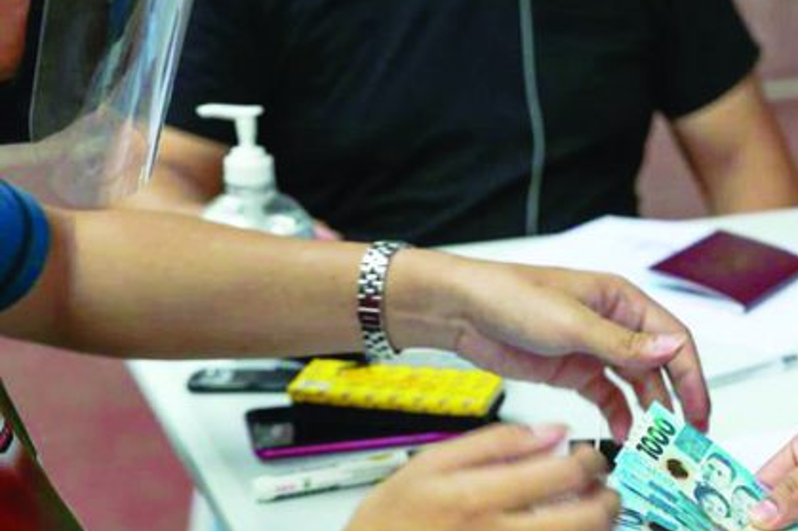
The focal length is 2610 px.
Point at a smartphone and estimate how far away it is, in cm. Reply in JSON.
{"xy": [347, 429], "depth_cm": 166.8}
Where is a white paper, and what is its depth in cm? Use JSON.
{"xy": [715, 311], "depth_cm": 185.9}
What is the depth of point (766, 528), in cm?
145.0
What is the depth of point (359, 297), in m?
1.669
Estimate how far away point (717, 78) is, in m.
2.238
